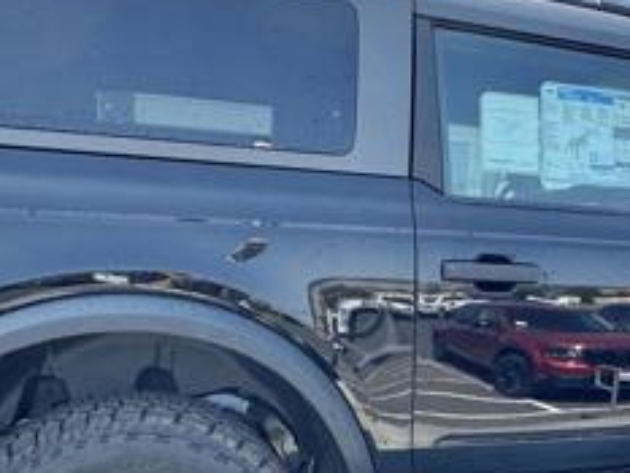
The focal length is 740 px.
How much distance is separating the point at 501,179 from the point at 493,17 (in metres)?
0.51

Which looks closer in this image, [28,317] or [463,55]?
[28,317]

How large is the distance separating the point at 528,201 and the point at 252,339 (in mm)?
967

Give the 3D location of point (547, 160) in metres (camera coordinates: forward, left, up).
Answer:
(2.36, -0.77, 0.24)

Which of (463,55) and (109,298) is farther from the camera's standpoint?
(463,55)

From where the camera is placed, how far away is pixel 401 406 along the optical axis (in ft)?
6.92

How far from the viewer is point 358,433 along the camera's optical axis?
6.83 ft

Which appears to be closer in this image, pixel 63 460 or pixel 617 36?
pixel 63 460

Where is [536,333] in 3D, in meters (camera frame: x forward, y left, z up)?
(2.15, -0.68, -0.30)

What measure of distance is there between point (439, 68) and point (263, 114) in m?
0.57

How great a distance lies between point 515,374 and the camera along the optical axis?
215 cm

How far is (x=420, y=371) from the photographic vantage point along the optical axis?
2103 mm

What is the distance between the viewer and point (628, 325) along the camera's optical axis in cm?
222

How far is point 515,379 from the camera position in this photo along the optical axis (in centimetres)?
216

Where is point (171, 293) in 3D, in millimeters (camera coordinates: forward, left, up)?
(1971, 356, -156)

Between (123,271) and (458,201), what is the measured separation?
949 millimetres

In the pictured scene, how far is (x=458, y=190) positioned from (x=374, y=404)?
27.3 inches

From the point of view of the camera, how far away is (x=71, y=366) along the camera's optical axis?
7.24 feet

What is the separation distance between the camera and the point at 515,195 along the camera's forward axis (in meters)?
2.30

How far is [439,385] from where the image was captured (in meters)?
2.12

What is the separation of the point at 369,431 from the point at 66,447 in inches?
31.4
